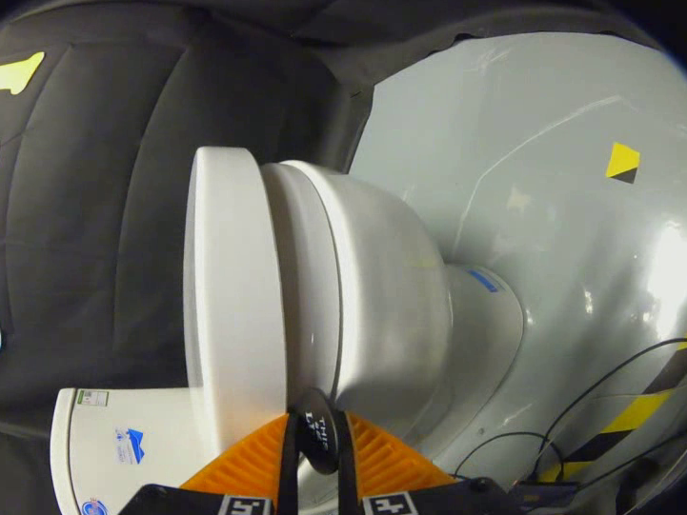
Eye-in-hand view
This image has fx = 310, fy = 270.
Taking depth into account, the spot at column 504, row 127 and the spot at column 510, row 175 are 104 millimetres apart.
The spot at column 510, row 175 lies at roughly 404 millimetres from the camera.
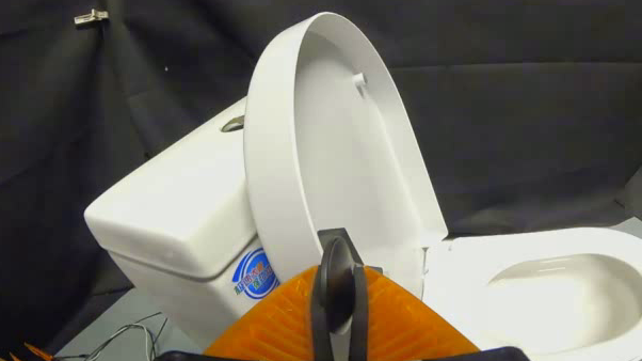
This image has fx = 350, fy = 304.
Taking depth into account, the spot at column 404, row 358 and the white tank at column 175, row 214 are 134 millimetres apart.
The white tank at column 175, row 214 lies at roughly 171 millimetres from the camera.
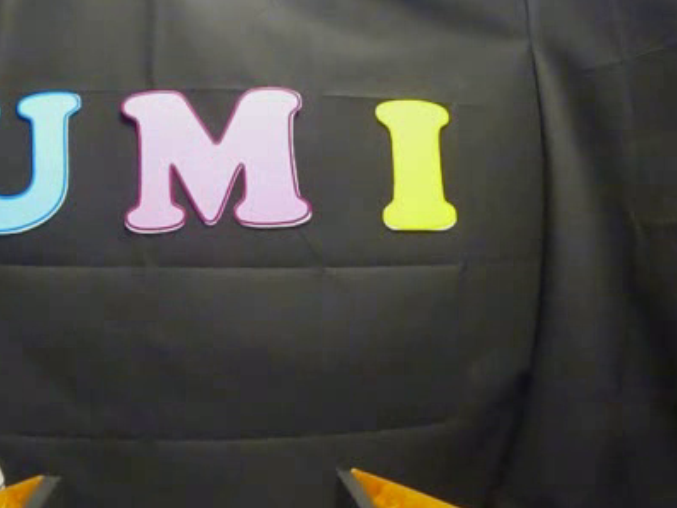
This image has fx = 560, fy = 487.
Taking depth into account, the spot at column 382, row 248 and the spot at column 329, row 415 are 383 millimetres apart.
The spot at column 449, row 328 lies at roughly 1126 millimetres from the camera.
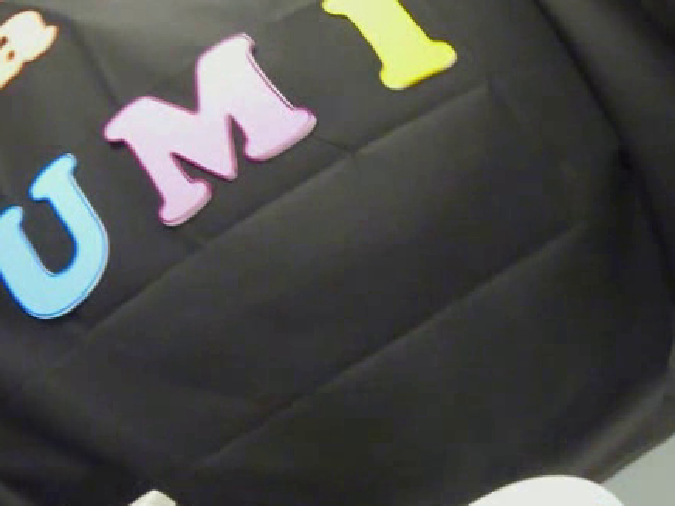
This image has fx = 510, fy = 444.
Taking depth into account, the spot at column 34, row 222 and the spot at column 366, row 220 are 717 millimetres apart.
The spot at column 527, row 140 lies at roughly 929 millimetres from the camera.
